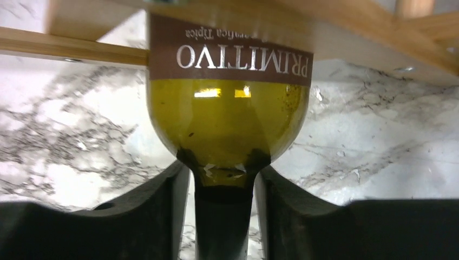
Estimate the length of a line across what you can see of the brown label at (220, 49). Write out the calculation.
Physical span ~ 6.3 cm
Edge pixels: (149, 46), (312, 53)
Apparent span = sqrt((312 - 149)**2 + (53 - 46)**2) = 163 px
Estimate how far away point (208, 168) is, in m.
0.100
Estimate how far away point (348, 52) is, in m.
0.079
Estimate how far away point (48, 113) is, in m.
0.212
